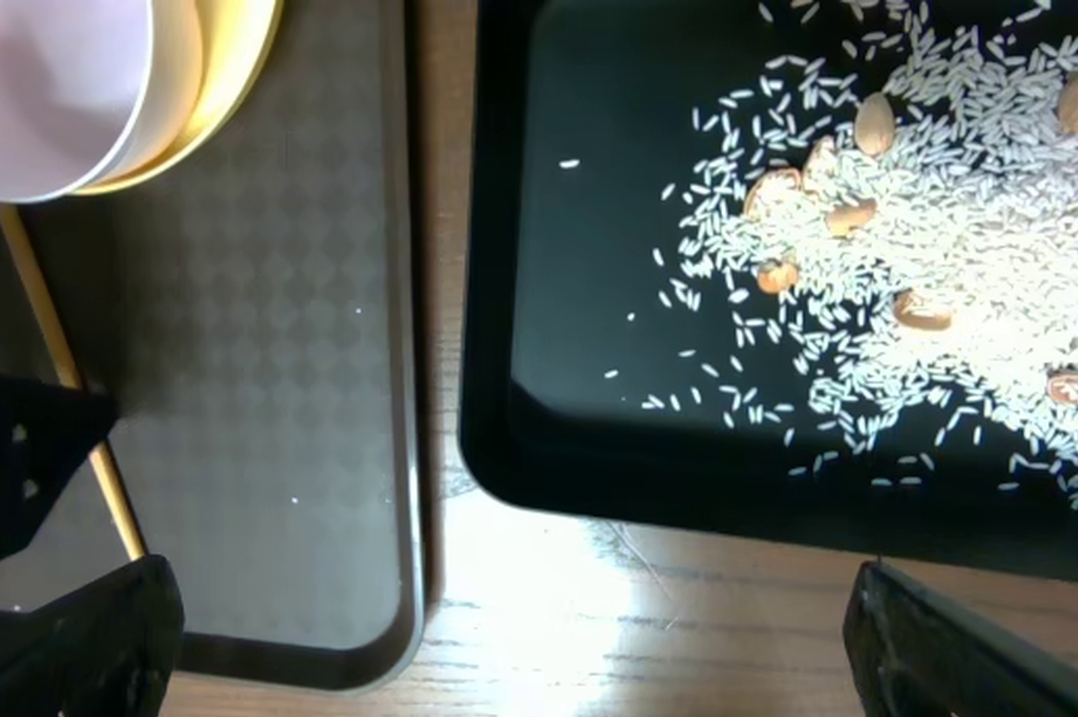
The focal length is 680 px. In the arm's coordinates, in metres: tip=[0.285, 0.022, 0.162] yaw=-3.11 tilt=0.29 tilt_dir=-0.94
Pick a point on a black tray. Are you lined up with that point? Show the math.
Black tray: at (601, 69)
Going straight down, the gripper lands at: (581, 381)
Error right in the picture ≈ 0.006 m
Error up in the picture ≈ 0.112 m
Picture right, in the arm's axes = (cos(yaw), sin(yaw)) = (cos(-3.11), sin(-3.11)) = (-1.000, -0.032)
Picture up, in the arm's axes = (-sin(yaw), cos(yaw)) = (0.032, -1.000)
Move = error right * picture right + error up * picture up = 0.006 * (-1.000, -0.032) + 0.112 * (0.032, -1.000) = (-0.002, -0.112) m
New position = tip + move = (0.285, 0.022) + (-0.002, -0.112) = (0.283, -0.090) m
Length of the move = sqrt((-0.002)^2 + (-0.112)^2) = 0.112 m
Lined up (within 0.02 m)? 0.112 >= 0.02, so no
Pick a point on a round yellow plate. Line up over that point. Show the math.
Round yellow plate: at (245, 53)
Going straight down, the gripper lands at: (581, 381)
Error right in the picture ≈ -0.118 m
Error up in the picture ≈ 0.118 m
Picture right, in the arm's axes = (cos(yaw), sin(yaw)) = (cos(-3.11), sin(-3.11)) = (-1.000, -0.032)
Picture up, in the arm's axes = (-sin(yaw), cos(yaw)) = (0.032, -1.000)
Move = error right * picture right + error up * picture up = -0.118 * (-1.000, -0.032) + 0.118 * (0.032, -1.000) = (0.122, -0.114) m
New position = tip + move = (0.285, 0.022) + (0.122, -0.114) = (0.407, -0.092) m
Length of the move = sqrt(0.122^2 + (-0.114)^2) = 0.167 m
Lined up before the move (within 0.02 m)? 0.167 >= 0.02, so no
